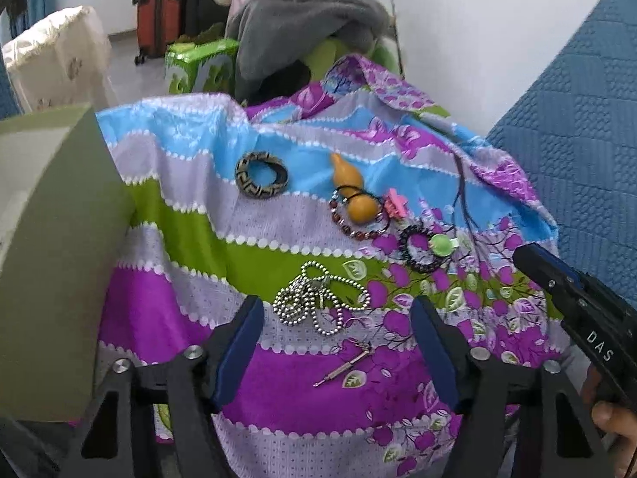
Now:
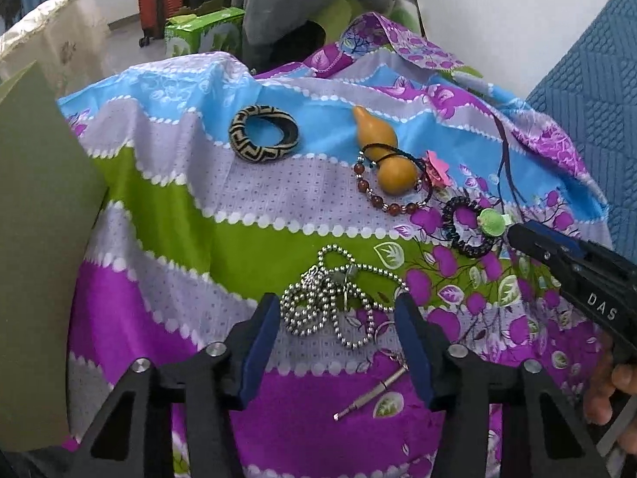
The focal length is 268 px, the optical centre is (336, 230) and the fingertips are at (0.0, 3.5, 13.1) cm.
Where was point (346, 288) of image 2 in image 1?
[322, 292]
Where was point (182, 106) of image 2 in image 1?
[193, 145]
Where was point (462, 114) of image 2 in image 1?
[424, 154]
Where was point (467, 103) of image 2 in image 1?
[429, 144]
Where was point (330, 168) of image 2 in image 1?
[311, 203]
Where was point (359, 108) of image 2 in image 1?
[335, 154]
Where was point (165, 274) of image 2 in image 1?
[188, 279]
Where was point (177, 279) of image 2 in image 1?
[199, 283]
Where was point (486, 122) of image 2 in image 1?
[446, 160]
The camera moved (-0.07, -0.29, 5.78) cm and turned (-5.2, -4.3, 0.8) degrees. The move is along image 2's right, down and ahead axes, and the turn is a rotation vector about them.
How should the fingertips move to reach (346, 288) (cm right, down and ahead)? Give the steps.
Match in image 1: (322, 292)
Lens distortion: small
Without the rotation = (322, 292) rotated by (5.2, 4.3, -0.8) degrees = (343, 267)
Disparity in y = 267 - 288 = -21 px
Pixels from centre = 267 - 230 = 37 px
Depth = (focal length · move down - pixels from centre · move ahead) / disparity = (268 · (-0.29) - 37 · 5.78) / (-21) = (-77.72 - 213.86) / (-21) = -291.58 / (-21) = 13.9 cm
Right of the camera = (x - centre x) · depth / focal length = (346 - 336) · 13.9 / 268 = 0.5 cm
Down from the camera = (y - centre y) · depth / focal length = (288 - 230) · 13.9 / 268 = 3.0 cm
From the fingertips = (right, down, depth) - fingertips = (0.5, 3.0, 13.9) - (0.0, 3.5, 13.1) = (0.5, -0.5, 0.8) cm
If I closed now, would that point be between the fingertips? maybe
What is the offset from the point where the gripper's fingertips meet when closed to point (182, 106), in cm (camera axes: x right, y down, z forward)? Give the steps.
Match in image 1: (193, 145)
Lens distortion: too large to triangulate
Depth ≈ 17.7 cm
Right of the camera ≈ -12.8 cm
Down from the camera ≈ -10.3 cm
From the fingertips = (right, down, depth) - fingertips = (-12.8, -10.3, 17.7) - (0.0, 3.5, 13.1) = (-12.8, -13.8, 4.6) cm
If I closed now, would that point be between the fingertips? no
